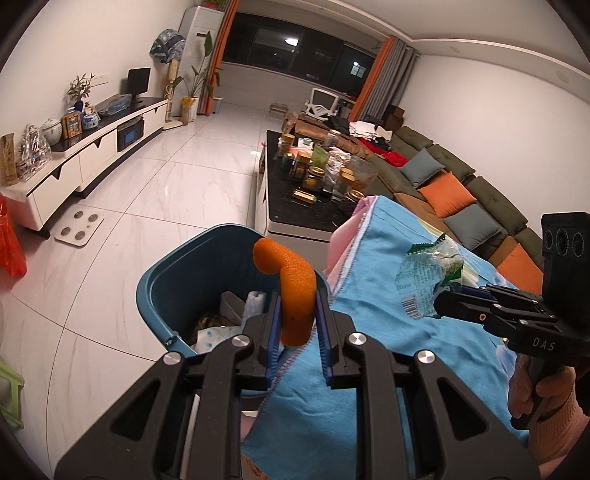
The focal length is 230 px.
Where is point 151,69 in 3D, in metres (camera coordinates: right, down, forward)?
(-1.693, -1.957, 1.656)

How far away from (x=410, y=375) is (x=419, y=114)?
11.836ft

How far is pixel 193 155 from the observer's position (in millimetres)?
1875

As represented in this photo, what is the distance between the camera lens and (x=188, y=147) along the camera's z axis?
1.976 metres

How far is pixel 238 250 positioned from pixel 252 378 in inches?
11.12

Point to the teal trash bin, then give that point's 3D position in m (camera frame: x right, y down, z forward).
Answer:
[177, 273], at (-0.153, 0.045, 0.258)

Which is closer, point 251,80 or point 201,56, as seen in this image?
point 201,56

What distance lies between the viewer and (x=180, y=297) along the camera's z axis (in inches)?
11.04

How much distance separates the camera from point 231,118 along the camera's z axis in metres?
3.127

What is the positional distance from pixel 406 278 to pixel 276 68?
4693mm

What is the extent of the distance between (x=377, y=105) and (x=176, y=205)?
3357 mm

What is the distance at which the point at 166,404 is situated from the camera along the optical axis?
4.3 centimetres

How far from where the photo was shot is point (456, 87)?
1907 mm

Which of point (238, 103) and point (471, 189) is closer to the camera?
point (471, 189)

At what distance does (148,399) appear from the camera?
0.046m

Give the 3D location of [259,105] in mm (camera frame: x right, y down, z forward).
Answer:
(-759, -2595, 3877)

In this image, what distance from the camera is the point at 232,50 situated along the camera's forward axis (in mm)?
3017

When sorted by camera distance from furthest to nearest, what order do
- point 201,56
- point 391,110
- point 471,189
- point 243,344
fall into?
point 391,110 → point 201,56 → point 471,189 → point 243,344
